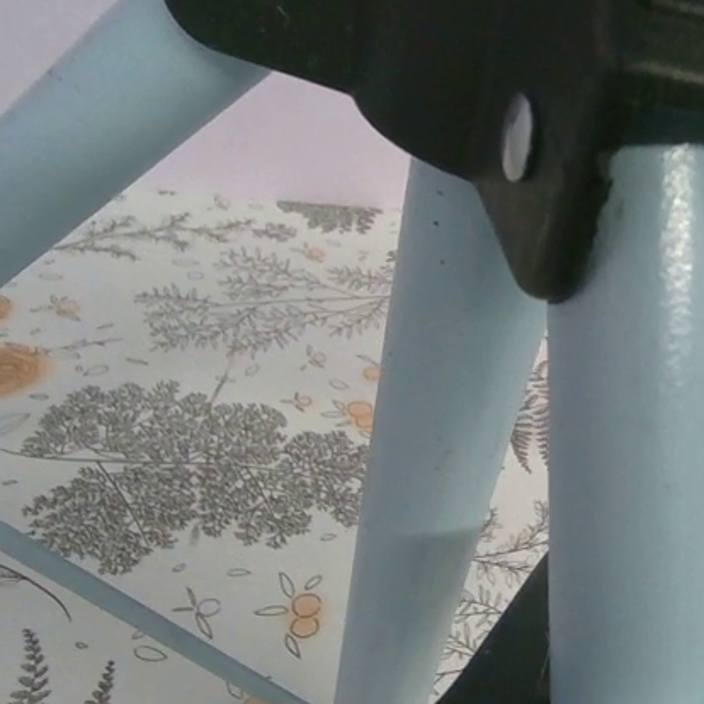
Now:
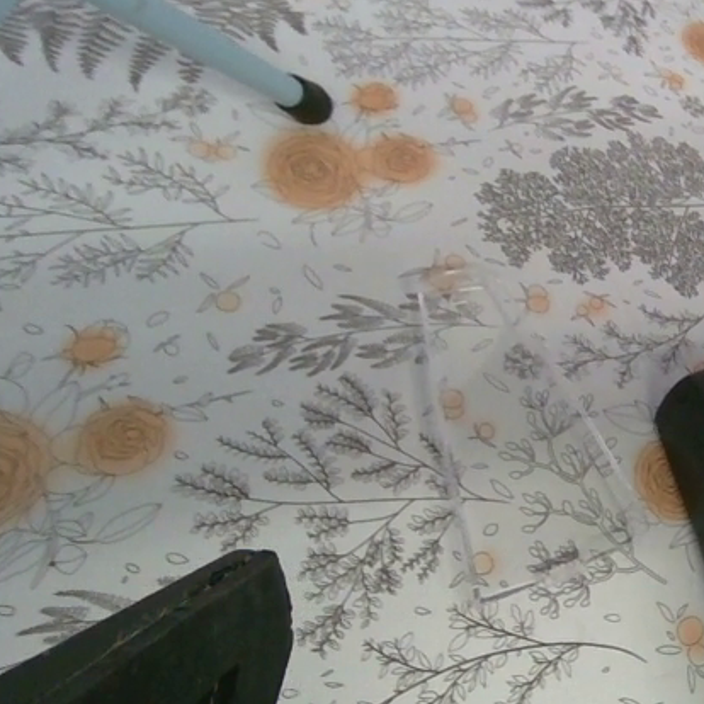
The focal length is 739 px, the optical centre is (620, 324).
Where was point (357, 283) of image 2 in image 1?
out of view
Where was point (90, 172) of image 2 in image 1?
hidden
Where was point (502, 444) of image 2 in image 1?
out of view
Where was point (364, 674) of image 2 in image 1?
out of view
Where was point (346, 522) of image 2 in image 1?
out of view
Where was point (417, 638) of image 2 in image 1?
out of view
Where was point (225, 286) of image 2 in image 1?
out of view
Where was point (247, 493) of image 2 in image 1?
out of view
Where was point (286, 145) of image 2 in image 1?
out of view
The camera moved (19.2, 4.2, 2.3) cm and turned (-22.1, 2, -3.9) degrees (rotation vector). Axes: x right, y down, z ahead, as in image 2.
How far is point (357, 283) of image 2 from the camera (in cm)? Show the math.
Same point in image 1: out of view, so can't triangulate
Estimated depth ≈ 32.5 cm
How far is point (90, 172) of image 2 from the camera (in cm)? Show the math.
Same point in image 1: hidden, so can't triangulate
Estimated depth ≈ 30.2 cm
